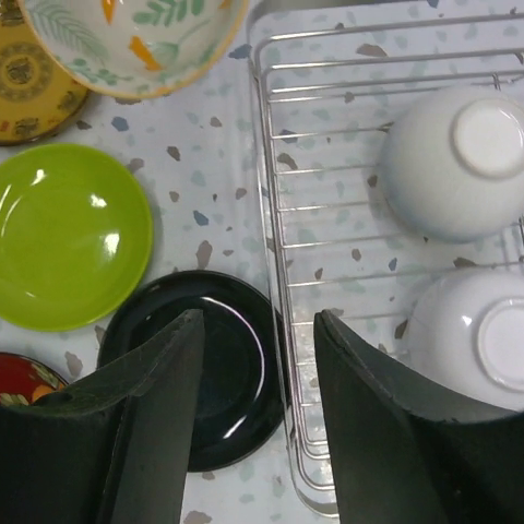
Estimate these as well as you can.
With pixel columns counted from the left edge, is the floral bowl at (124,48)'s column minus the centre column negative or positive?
Negative
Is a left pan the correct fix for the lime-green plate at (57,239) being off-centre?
Yes
